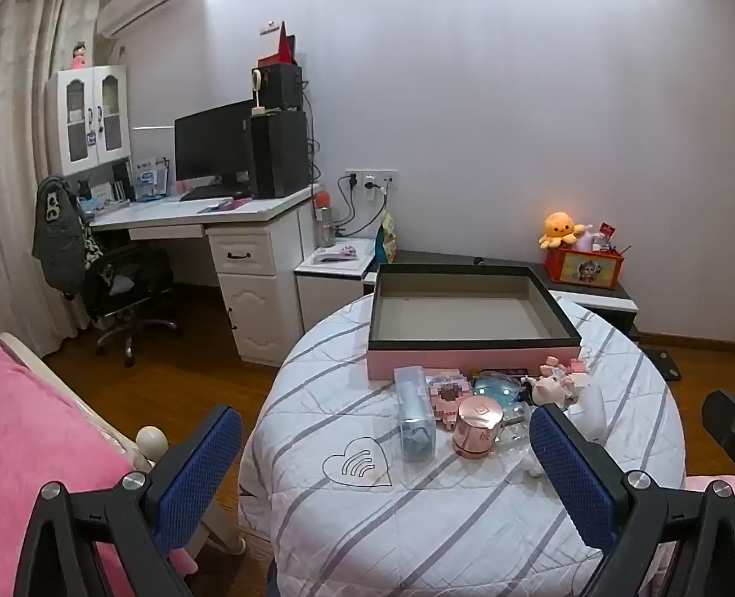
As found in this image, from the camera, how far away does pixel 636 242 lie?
1313mm

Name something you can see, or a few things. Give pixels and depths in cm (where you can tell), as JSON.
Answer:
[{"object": "clear blue case", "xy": [413, 419]}, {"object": "striped white cloth", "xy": [391, 526], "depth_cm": 25.2}, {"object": "office chair", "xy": [121, 285], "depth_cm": 145.7}, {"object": "monitor", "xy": [211, 156], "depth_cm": 153.4}, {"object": "pink brick model", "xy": [447, 395], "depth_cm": 36.5}, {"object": "pink bed", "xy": [14, 442]}]

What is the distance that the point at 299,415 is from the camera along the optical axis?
1.229 feet

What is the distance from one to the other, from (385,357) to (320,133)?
141.7 centimetres

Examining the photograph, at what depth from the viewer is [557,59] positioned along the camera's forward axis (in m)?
1.067

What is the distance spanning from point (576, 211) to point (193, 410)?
1.922 m

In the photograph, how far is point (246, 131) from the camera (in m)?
1.247

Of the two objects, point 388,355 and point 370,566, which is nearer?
point 370,566

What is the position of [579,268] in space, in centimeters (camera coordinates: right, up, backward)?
(89.8, 13.4, -127.1)

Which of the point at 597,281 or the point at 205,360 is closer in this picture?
the point at 597,281

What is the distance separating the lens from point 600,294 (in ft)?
4.030

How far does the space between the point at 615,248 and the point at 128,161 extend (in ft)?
9.666

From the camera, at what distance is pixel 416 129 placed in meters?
1.403

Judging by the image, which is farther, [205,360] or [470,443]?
[205,360]

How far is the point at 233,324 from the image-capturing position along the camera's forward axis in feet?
4.883

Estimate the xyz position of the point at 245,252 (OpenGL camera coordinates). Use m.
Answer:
(-0.476, 0.180, -1.283)

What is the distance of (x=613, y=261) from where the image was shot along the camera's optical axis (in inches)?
47.62

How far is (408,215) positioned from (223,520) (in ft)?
4.695
